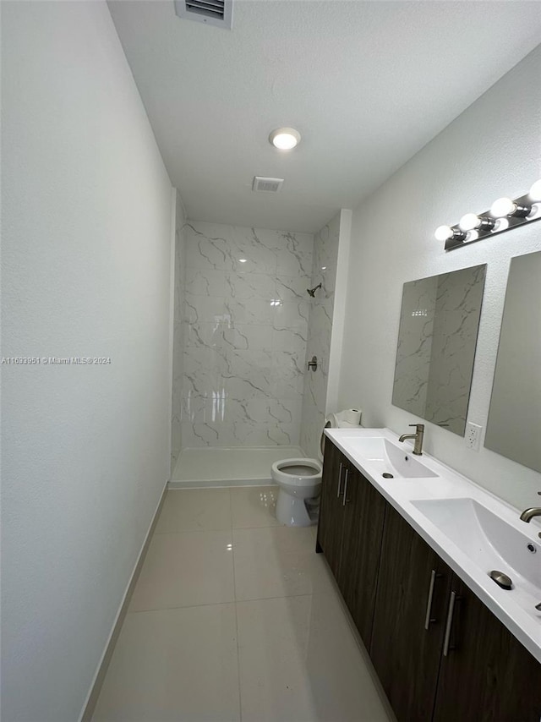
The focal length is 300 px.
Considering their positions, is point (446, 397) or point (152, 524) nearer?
point (446, 397)

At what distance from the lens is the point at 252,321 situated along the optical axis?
345 centimetres

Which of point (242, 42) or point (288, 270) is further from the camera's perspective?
point (288, 270)

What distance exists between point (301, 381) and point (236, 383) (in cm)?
79

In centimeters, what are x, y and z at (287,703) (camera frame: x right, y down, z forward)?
(7, 137, 120)

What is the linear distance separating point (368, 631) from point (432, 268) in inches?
69.2

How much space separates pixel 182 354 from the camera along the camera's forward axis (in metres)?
3.23

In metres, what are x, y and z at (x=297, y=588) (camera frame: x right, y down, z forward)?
(0.16, 1.31, 1.72)

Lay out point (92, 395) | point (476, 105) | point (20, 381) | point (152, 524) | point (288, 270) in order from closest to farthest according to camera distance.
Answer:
point (20, 381), point (92, 395), point (476, 105), point (152, 524), point (288, 270)

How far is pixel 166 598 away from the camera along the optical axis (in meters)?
1.61

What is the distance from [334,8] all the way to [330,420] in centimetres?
223

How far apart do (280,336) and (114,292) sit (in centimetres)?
243

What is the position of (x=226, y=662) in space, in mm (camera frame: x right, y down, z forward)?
(-197, 1340, 1329)

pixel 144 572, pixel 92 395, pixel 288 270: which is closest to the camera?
pixel 92 395

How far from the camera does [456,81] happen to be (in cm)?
126

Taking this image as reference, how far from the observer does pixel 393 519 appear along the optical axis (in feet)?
3.80

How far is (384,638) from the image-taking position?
1169 millimetres

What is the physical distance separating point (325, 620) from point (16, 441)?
1.69m

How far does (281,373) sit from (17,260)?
119 inches

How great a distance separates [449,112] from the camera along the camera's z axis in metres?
1.43

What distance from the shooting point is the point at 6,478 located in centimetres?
65

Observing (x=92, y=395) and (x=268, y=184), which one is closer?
(x=92, y=395)

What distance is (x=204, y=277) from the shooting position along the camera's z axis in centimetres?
329
